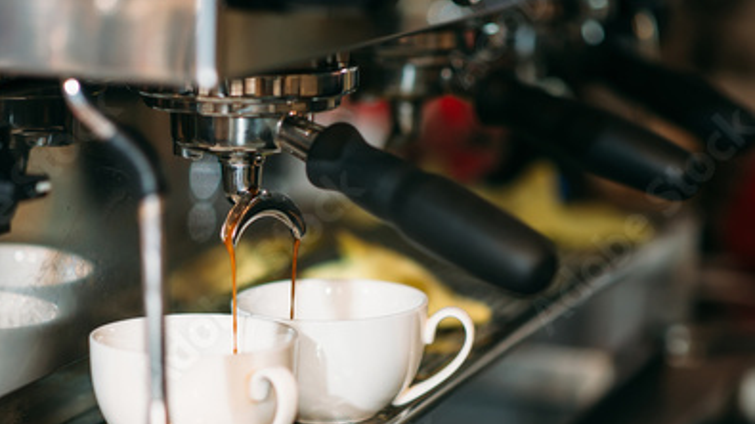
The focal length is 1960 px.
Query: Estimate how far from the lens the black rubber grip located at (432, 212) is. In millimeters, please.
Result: 775
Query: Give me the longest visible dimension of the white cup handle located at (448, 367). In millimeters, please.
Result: 50
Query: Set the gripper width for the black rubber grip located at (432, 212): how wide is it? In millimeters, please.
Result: 28
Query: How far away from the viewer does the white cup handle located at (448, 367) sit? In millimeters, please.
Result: 914
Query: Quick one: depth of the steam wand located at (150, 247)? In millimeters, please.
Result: 726
